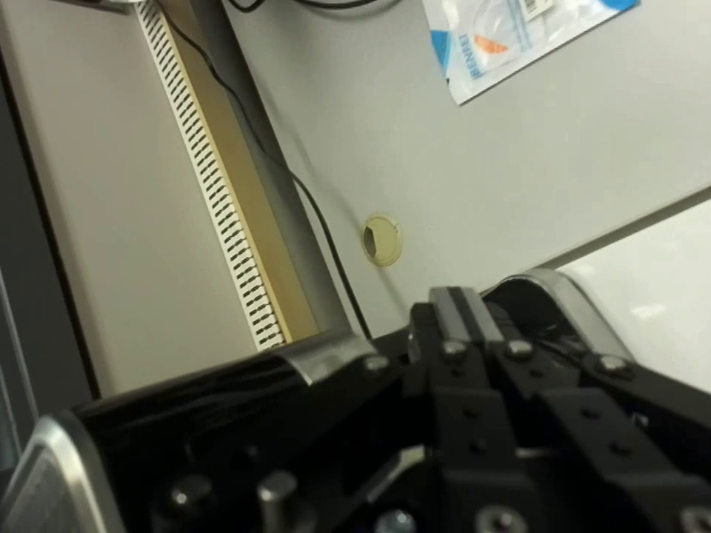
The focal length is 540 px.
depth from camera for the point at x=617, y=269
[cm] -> 38.7
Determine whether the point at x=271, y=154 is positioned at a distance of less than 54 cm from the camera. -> No
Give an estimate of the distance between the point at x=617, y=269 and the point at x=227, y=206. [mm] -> 466
